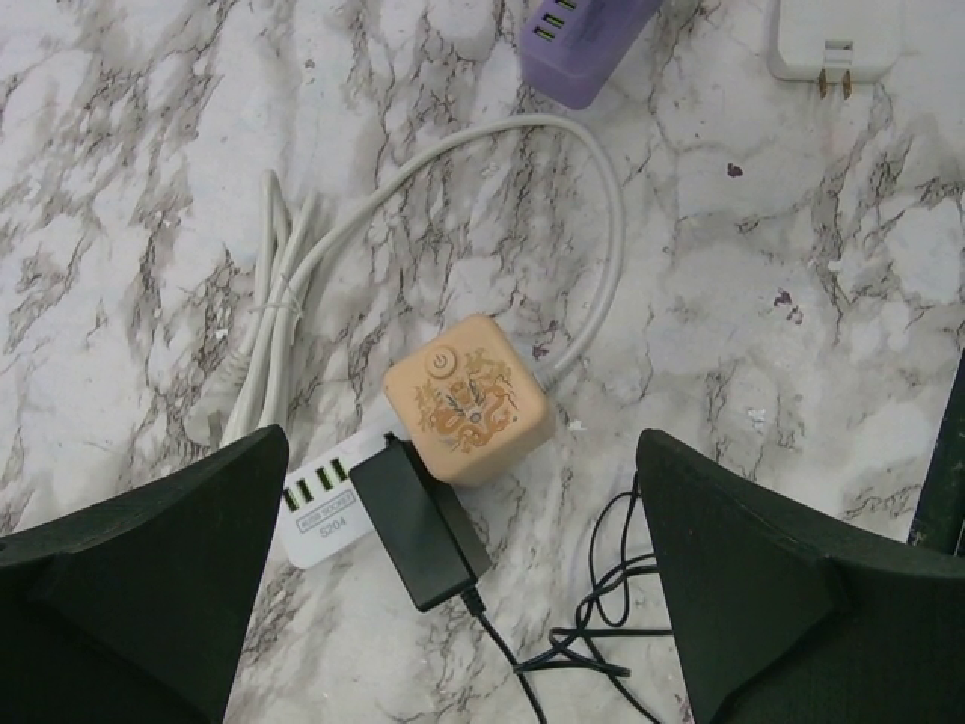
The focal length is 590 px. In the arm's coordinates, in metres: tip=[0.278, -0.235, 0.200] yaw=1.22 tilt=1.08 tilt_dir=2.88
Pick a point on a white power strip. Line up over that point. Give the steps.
White power strip: at (323, 519)
Spot straight below the gripper: (513, 464)
Error right in the image ≈ -0.104 m
Error up in the image ≈ -0.026 m
Image right, in the arm's axes = (cos(yaw), sin(yaw)) = (cos(1.22), sin(1.22)) = (0.344, 0.939)
Image up, in the arm's axes = (-sin(yaw), cos(yaw)) = (-0.939, 0.344)
Move = error right · image right + error up · image up = -0.104 · (0.344, 0.939) + (-0.026) · (-0.939, 0.344) = (-0.011, -0.107) m
Target = tip + move = (0.278, -0.235) + (-0.011, -0.107) = (0.267, -0.342) m
Length of the move = √((-0.011)² + (-0.107)²) = 0.108 m
Lined up already (within 0.02 m)? 0.108 ≥ 0.02, so no
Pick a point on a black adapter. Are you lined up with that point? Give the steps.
Black adapter: at (438, 551)
Spot straight below the gripper: (513, 464)
Error right in the image ≈ -0.033 m
Error up in the image ≈ -0.038 m
Image right, in the arm's axes = (cos(yaw), sin(yaw)) = (cos(1.22), sin(1.22)) = (0.344, 0.939)
Image up, in the arm's axes = (-sin(yaw), cos(yaw)) = (-0.939, 0.344)
Move = error right · image right + error up · image up = -0.033 · (0.344, 0.939) + (-0.038) · (-0.939, 0.344) = (0.024, -0.044) m
Target = tip + move = (0.278, -0.235) + (0.024, -0.044) = (0.302, -0.279) m
Length of the move = √(0.024² + (-0.044)²) = 0.050 m
Lined up (within 0.02 m)? 0.050 ≥ 0.02, so no
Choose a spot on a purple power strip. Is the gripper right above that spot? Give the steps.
Purple power strip: at (575, 41)
Spot straight below the gripper: (513, 464)
Error right in the image ≈ 0.033 m
Error up in the image ≈ 0.235 m
Image right, in the arm's axes = (cos(yaw), sin(yaw)) = (cos(1.22), sin(1.22)) = (0.344, 0.939)
Image up, in the arm's axes = (-sin(yaw), cos(yaw)) = (-0.939, 0.344)
Move = error right · image right + error up · image up = 0.033 · (0.344, 0.939) + 0.235 · (-0.939, 0.344) = (-0.209, 0.112) m
Target = tip + move = (0.278, -0.235) + (-0.209, 0.112) = (0.069, -0.123) m
Length of the move = √((-0.209)² + 0.112²) = 0.237 m
Lined up (within 0.02 m)? 0.237 ≥ 0.02, so no
